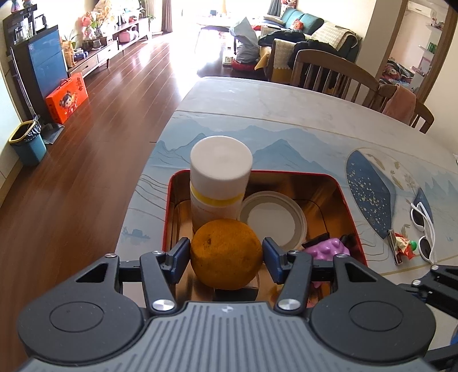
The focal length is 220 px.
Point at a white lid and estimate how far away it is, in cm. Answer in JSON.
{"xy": [221, 162], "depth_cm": 14.5}
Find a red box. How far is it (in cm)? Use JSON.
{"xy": [62, 102], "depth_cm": 136.4}
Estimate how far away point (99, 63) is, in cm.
194.1
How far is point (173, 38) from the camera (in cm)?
324.0
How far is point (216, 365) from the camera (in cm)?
3.8
